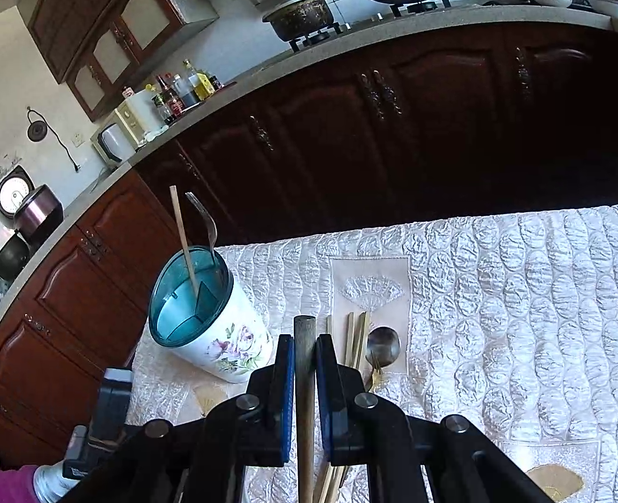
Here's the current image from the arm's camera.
> Estimate the camera's range to the dark-handled utensil located at 305,408. In inches, please.
4.4
> Checking: how far is the tabletop located at 510,312 from my camera right now, in inches?
9.6
> What's the z-distance of the spot at pixel 355,118 from the camera, in inches?
31.9
> Depth estimate for the spot at pixel 201,376, please. In inches, please.
14.5
> What depth does the camera see the spot at pixel 138,120 at, in inches?
49.5
